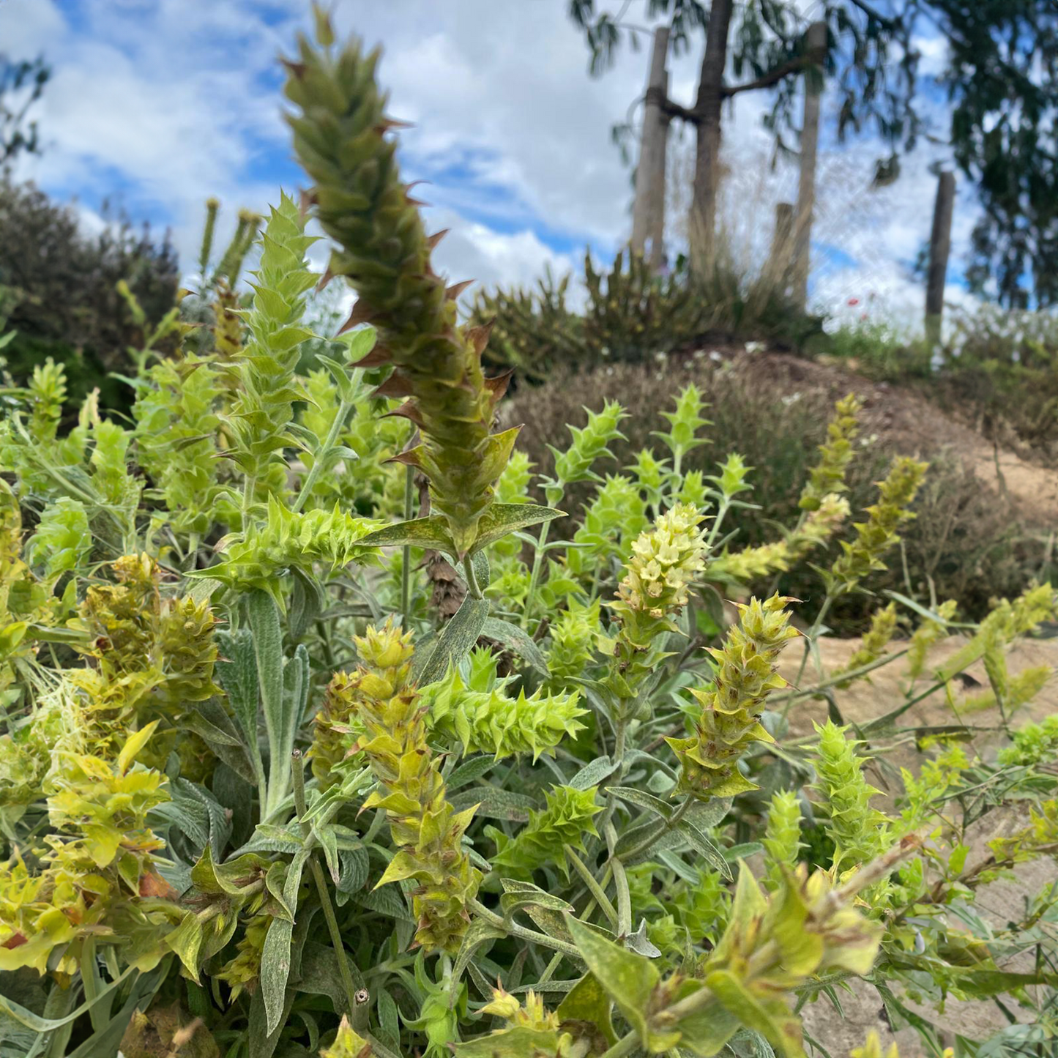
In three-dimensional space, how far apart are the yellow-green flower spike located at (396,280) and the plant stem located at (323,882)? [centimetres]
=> ~18.5 centimetres.
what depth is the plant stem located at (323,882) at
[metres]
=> ~0.355 metres.
